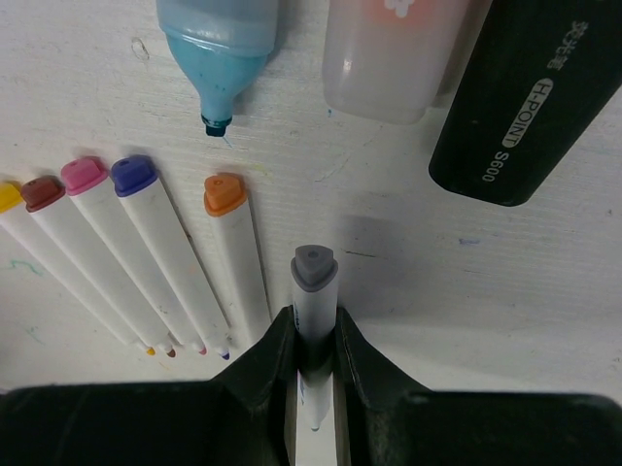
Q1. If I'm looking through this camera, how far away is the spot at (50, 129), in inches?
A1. Approximately 4.6 in.

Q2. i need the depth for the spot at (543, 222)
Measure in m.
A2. Maybe 0.100 m.

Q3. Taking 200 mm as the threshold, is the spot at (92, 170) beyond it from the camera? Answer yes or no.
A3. No.

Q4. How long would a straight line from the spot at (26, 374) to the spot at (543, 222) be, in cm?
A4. ~38.7 cm

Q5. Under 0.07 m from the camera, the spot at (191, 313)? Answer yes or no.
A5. No.

